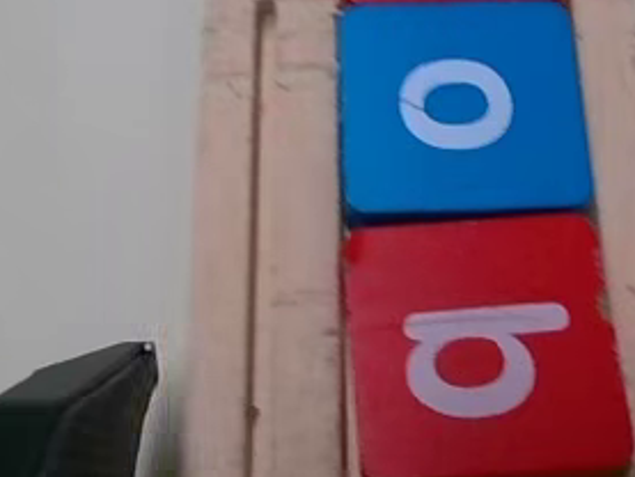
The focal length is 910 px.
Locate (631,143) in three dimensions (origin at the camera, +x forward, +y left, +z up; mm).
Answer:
(122, -43, 13)

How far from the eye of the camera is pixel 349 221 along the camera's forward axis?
0.371 ft

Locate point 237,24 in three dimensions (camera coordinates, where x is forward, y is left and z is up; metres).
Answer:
(0.132, 0.012, 0.031)

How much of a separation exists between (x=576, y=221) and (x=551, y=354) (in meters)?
0.018

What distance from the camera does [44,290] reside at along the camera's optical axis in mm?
128

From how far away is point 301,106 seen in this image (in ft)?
0.409

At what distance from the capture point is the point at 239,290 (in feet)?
0.374

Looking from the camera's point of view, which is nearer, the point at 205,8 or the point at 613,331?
the point at 613,331

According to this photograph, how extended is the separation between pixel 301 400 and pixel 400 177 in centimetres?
3.0

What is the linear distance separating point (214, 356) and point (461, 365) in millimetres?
31

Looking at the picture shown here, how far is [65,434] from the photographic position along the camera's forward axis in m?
0.074

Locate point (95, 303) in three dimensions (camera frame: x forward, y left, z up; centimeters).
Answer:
(12.5, 3.1, -0.9)

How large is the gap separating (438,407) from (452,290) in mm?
14

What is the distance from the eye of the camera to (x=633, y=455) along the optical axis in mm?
96

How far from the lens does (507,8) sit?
0.404ft

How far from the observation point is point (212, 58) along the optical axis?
13.1 cm

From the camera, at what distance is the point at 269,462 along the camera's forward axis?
0.103 metres

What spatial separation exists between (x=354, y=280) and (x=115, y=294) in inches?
1.51

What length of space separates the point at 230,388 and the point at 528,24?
2.46 inches
